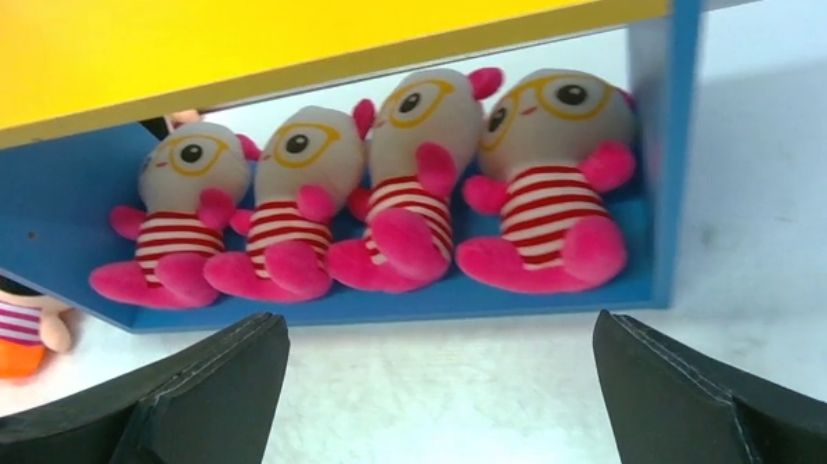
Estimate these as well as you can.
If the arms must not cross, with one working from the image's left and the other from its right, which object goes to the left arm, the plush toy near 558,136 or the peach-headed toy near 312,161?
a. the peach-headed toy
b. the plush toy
a.
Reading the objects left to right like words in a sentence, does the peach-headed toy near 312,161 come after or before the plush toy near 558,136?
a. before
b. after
a.
